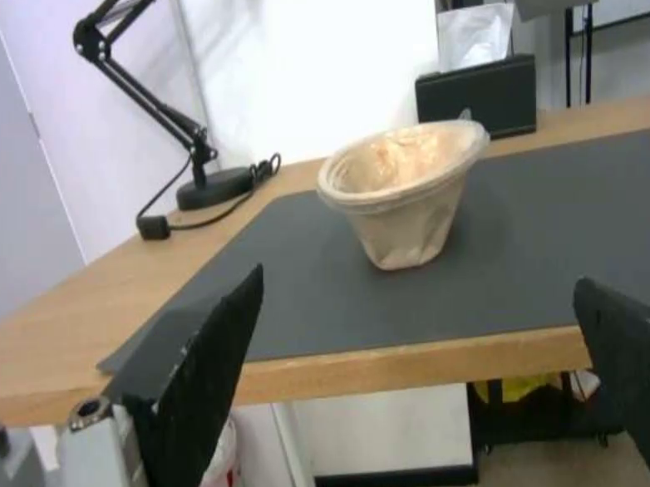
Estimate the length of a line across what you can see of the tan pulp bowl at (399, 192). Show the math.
True span: about 14.4 cm
Endpoints: (354, 229), (482, 126)
Span in the image = sqrt((482 - 354)^2 + (229 - 126)^2) = 164 px
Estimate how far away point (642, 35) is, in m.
2.531
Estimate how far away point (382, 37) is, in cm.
81.5
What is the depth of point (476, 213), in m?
0.429
